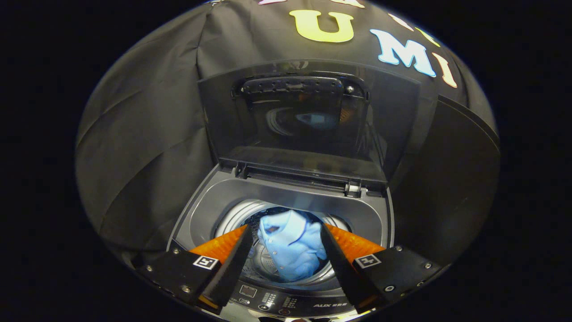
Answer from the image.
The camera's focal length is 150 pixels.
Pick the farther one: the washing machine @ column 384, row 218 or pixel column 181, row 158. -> Pixel column 181, row 158.
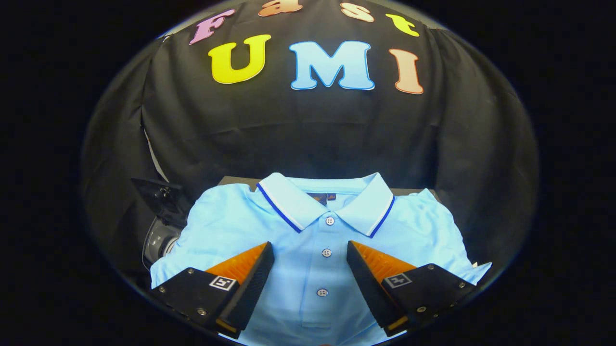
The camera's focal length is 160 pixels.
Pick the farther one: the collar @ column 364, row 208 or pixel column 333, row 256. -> The collar @ column 364, row 208.
